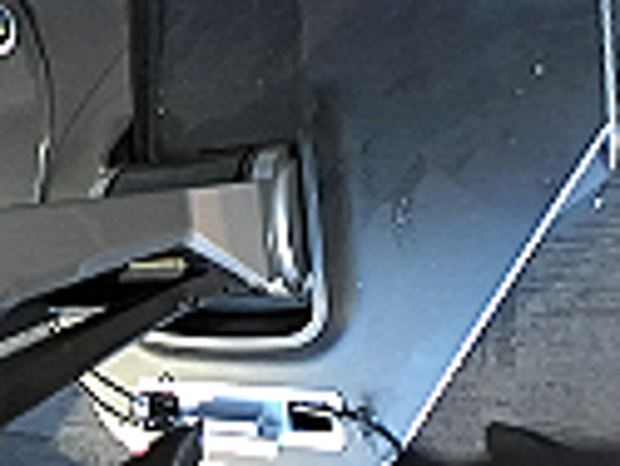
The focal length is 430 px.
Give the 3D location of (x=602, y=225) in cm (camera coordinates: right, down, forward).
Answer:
(39.6, -1.0, 62.6)

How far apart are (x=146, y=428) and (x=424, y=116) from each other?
1.362 ft

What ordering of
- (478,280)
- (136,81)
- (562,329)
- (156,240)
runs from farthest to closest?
(562,329), (136,81), (478,280), (156,240)

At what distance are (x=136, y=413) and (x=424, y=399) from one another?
0.983 ft

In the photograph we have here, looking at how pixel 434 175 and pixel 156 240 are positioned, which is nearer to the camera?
pixel 156 240

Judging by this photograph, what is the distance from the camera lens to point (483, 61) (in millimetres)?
369

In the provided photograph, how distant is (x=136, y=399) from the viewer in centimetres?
45.8

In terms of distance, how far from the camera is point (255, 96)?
44.4cm

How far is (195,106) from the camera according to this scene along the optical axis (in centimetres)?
46.1

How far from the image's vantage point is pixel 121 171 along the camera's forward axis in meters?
0.38

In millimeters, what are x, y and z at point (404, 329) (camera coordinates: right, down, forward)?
(82, 85, 390)

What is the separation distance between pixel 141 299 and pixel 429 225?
253 millimetres

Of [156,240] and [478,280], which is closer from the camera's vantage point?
[156,240]

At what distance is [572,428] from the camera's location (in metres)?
0.68

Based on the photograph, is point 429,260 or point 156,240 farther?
point 429,260

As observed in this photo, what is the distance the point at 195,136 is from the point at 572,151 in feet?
1.13

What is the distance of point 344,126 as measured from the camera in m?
0.40

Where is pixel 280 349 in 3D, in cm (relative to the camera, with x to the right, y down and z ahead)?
(-2.9, 11.2, 41.5)

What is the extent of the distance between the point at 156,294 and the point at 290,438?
0.821ft

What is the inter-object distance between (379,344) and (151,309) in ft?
0.77

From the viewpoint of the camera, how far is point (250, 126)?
0.44m

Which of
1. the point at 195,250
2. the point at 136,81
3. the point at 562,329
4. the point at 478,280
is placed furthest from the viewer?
the point at 562,329

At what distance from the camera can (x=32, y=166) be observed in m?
0.49
